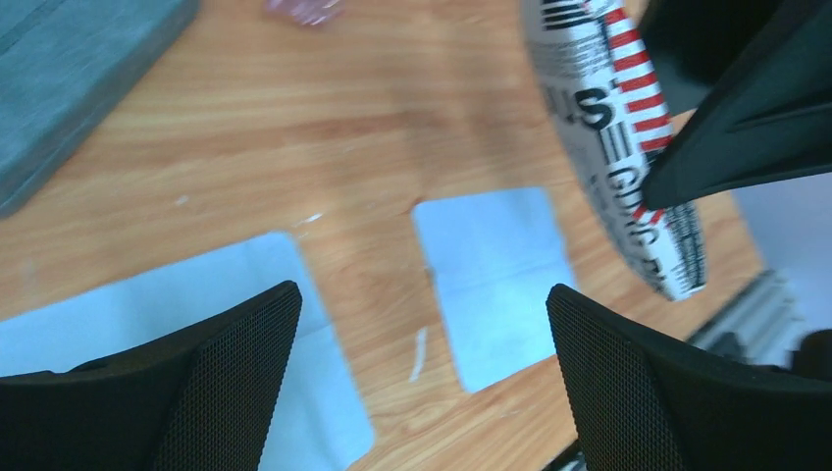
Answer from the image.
Q: how far are the fingertips from the pale blue cloth at (x=490, y=235) (inches)?
=> 7.3
In the left-right direction, how far is the grey case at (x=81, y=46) from the fingers (inches)? Count left as positive.
=> 5.9
what's the forward distance to the grey case from the fingertips along the tool axis
I need it in inches.
=> 3.8
